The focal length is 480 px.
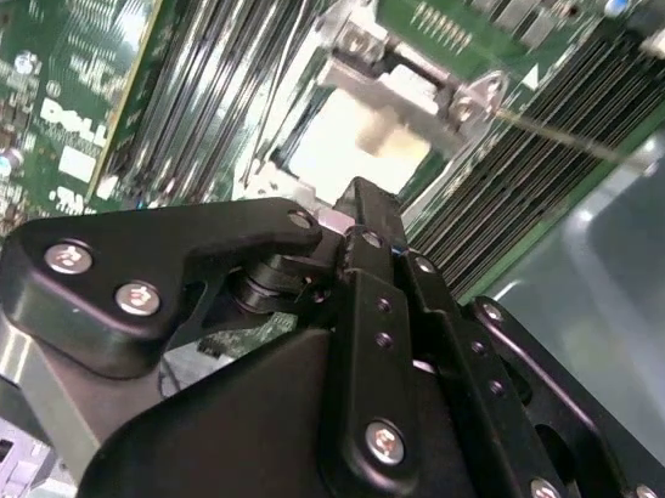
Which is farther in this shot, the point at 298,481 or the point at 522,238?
the point at 522,238

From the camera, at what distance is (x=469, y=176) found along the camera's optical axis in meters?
0.194

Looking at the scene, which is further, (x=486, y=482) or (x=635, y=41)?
(x=635, y=41)

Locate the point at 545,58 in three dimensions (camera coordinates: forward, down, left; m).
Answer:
(0.166, -0.067, -0.075)

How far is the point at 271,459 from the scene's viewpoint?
0.063m

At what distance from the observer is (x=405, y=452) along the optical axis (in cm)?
6.4

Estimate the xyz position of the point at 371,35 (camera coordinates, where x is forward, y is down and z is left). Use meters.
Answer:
(0.160, -0.072, -0.013)

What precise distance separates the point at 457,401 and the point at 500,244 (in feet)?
0.467

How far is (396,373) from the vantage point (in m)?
0.078

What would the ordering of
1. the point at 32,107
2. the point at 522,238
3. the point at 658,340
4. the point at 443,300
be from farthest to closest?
the point at 522,238, the point at 32,107, the point at 658,340, the point at 443,300

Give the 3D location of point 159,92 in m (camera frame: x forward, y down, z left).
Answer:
(0.176, -0.058, 0.064)

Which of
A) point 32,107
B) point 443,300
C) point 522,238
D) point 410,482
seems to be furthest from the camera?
point 522,238

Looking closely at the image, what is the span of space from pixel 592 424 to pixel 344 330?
5.3 centimetres

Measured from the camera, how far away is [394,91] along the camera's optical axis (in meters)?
0.168

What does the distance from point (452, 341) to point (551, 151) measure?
0.409 feet

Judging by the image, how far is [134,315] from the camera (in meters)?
0.067

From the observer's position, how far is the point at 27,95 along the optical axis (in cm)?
18.2

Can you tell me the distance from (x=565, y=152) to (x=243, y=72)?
0.417 ft

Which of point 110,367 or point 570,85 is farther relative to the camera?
point 570,85

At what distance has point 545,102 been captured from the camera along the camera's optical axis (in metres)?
0.175

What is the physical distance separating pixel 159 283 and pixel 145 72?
104mm

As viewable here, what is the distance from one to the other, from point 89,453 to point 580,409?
8.8 centimetres

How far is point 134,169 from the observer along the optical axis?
191 millimetres
